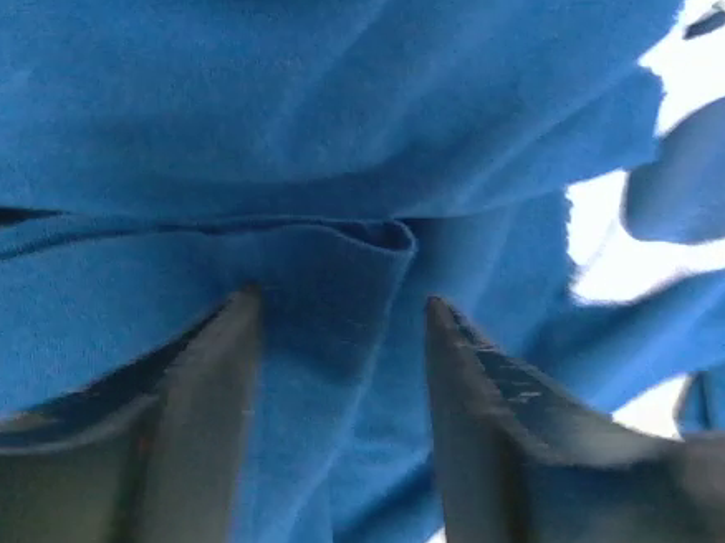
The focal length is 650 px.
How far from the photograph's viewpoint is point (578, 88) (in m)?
0.147

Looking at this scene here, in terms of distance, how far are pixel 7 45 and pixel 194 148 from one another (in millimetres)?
34

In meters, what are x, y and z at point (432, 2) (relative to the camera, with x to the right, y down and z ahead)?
(0.013, -0.050, 0.118)

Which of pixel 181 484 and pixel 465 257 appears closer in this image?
pixel 181 484

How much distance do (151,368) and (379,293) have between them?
64 mm

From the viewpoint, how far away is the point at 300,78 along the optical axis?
11.6 cm

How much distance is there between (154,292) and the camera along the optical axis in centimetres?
14.3

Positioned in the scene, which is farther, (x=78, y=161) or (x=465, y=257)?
(x=465, y=257)

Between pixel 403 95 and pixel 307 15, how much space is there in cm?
2.4

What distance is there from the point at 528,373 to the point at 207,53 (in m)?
0.075

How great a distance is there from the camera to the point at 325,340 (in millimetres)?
160

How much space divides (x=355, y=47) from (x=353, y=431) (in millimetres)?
126

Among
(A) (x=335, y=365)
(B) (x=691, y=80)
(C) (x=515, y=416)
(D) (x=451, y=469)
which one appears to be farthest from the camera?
(B) (x=691, y=80)

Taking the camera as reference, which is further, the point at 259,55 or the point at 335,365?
the point at 335,365

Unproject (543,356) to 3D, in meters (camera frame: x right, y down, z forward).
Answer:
(0.062, 0.029, 0.222)

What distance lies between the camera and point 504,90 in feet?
0.457

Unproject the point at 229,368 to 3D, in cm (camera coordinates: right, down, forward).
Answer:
(-2.5, 1.8, 12.3)

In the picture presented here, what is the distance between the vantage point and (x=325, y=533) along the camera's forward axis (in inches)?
8.70

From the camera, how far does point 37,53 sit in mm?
103

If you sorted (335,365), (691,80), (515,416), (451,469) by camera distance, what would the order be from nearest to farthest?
1. (515,416)
2. (451,469)
3. (335,365)
4. (691,80)

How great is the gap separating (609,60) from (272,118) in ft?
0.270

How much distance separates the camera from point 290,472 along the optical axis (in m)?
0.187

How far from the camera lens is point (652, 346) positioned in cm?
22.0
